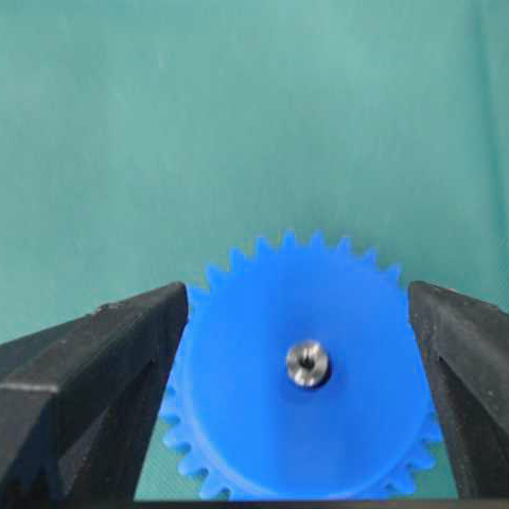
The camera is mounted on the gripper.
(1) Locate the gear with one point.
Solution: 242,383
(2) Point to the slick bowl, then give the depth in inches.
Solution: can't see any slick bowl
(3) Where in the image do you see the shaft, and how far from the camera (in inches)?
Solution: 306,363, 7.6 inches
